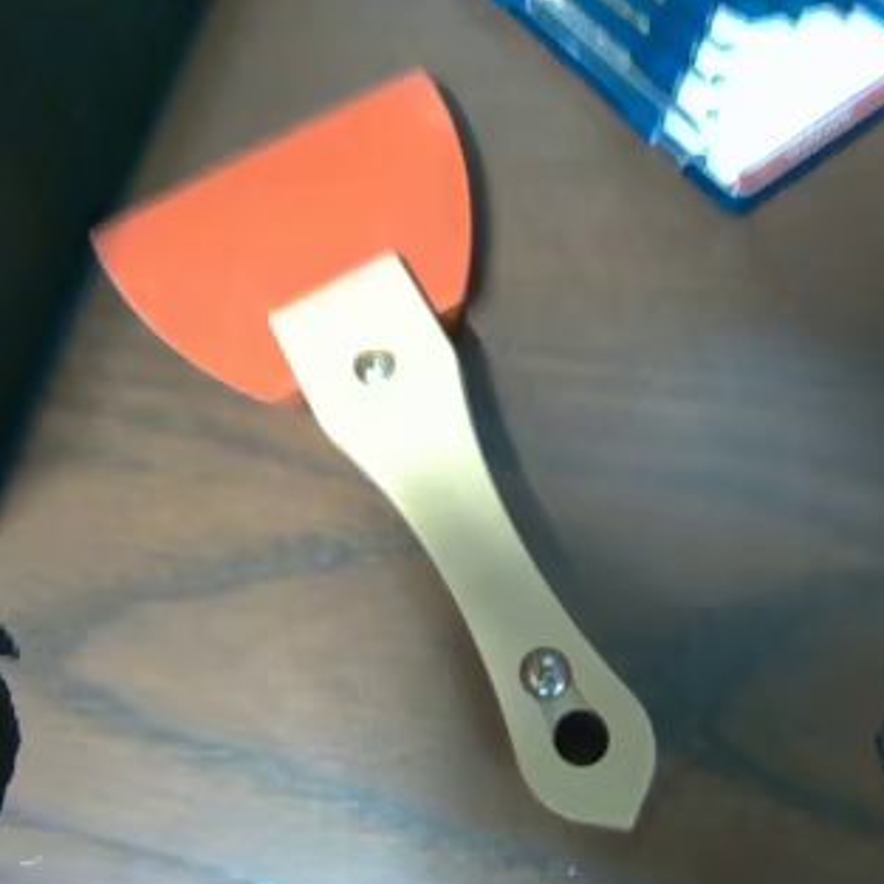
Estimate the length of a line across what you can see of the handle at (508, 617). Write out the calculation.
Physical size ≈ 12.8 cm
Endpoints: (333, 284), (620, 829)
Size in pixels = √((620 - 333)² + (829 - 284)²) = 616 px
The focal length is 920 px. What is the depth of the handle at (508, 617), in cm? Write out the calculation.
Depth = focal length · physical size / size in pixels = 920 · 12.8 / 616 = 19.1 cm
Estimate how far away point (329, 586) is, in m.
0.202
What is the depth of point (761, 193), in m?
0.221
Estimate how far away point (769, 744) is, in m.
0.174
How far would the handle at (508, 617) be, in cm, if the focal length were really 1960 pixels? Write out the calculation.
Depth = focal length · physical size / size in pixels = 1960 · 12.8 / 616 = 40.7 cm
